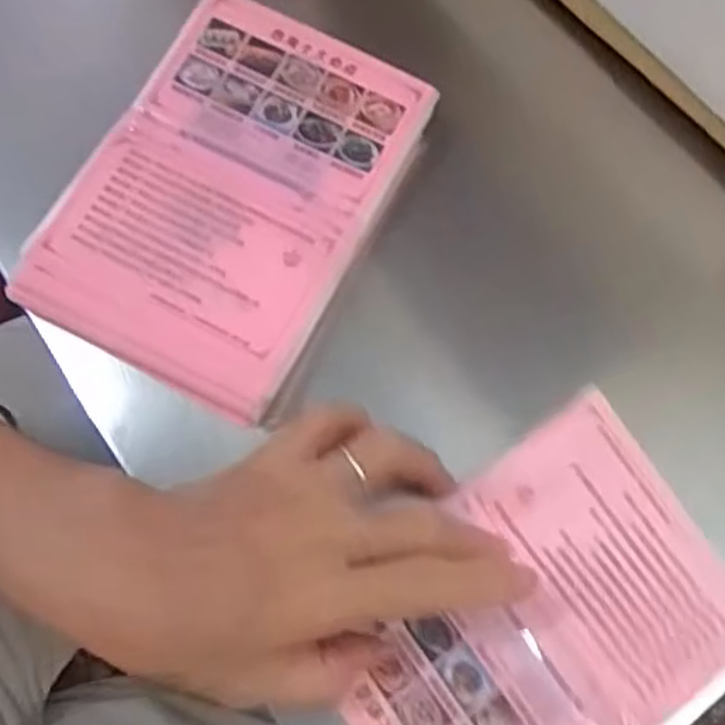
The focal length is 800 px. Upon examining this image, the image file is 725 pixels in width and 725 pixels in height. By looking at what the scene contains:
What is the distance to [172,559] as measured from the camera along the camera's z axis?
0.269 meters

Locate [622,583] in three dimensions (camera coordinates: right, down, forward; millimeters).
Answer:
(107, 91, 331)

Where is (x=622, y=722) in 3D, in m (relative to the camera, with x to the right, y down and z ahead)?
(0.101, 0.140, 0.314)

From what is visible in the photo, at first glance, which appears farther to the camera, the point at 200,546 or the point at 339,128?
the point at 339,128

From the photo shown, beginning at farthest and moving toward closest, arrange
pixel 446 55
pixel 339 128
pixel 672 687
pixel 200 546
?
pixel 446 55, pixel 339 128, pixel 672 687, pixel 200 546

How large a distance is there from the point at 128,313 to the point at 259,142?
0.102 metres

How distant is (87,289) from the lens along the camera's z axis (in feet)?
1.119

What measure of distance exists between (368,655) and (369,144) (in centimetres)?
22.0

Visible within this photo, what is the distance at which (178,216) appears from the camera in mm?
356

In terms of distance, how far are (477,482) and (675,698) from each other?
113 mm

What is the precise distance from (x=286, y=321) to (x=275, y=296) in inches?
0.52

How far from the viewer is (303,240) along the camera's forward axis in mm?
355

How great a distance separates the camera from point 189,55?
0.381m

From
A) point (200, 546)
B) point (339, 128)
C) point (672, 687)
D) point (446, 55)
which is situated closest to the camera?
point (200, 546)

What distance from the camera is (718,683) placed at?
12.59 inches

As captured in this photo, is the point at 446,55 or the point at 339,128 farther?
the point at 446,55

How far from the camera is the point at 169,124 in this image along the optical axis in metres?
0.371

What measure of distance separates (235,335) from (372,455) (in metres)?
0.082

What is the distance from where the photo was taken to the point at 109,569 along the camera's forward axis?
0.889 ft

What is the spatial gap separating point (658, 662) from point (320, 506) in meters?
0.154

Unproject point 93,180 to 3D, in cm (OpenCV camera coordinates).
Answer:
(-12.0, -8.1, 35.7)

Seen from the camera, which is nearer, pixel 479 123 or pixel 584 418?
pixel 584 418

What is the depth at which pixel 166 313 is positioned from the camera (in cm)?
34.0
